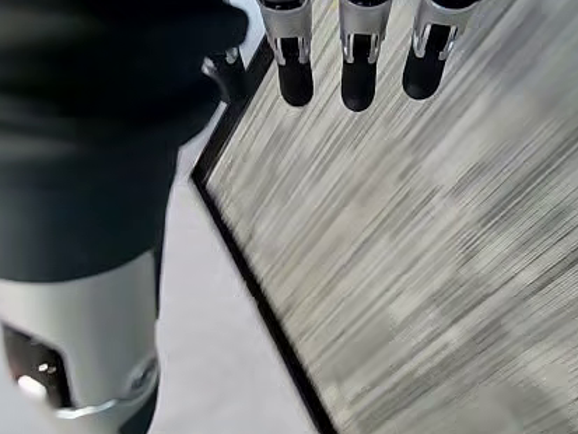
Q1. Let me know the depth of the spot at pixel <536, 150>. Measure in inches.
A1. 23.7 inches

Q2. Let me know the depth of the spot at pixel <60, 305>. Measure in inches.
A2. 2.6 inches

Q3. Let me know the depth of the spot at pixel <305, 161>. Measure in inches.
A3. 40.6 inches

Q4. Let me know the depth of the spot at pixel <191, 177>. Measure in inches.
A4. 51.9 inches

